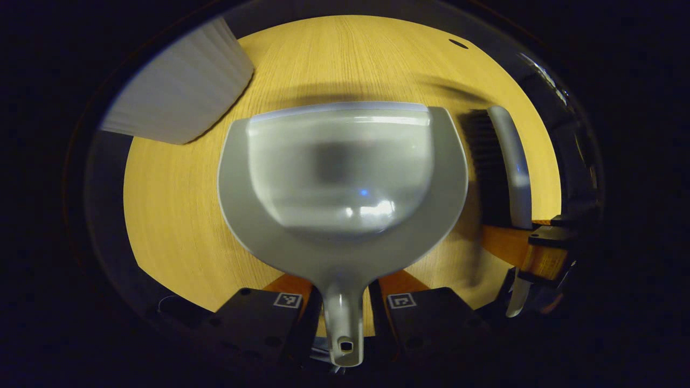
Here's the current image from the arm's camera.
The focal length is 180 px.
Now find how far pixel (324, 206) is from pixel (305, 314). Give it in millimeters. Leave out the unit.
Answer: 93
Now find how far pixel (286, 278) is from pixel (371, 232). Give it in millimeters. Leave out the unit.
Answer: 77
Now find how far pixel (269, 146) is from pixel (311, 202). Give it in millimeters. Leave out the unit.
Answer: 66
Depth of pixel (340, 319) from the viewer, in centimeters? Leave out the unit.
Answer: 8.3
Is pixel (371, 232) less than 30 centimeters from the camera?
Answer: yes
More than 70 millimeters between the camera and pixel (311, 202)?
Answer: yes
